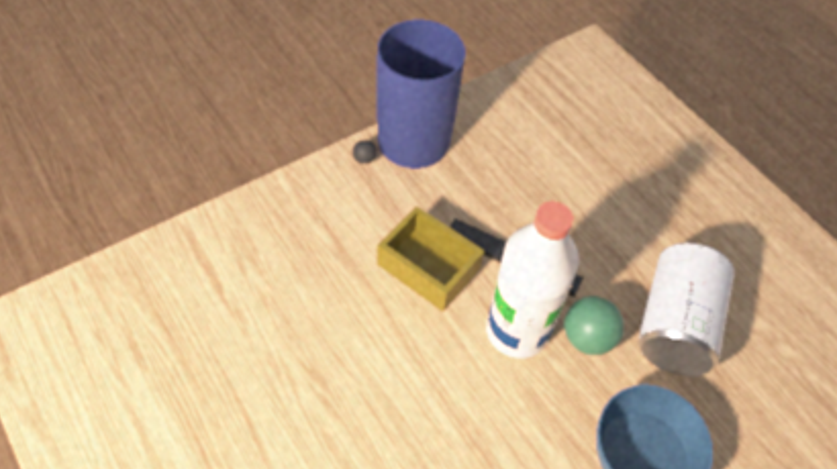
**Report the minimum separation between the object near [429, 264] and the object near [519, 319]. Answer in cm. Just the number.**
3.6

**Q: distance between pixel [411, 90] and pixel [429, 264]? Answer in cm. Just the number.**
17.8

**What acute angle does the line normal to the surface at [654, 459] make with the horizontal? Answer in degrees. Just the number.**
90

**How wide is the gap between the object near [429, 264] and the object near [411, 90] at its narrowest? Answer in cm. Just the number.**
7.4

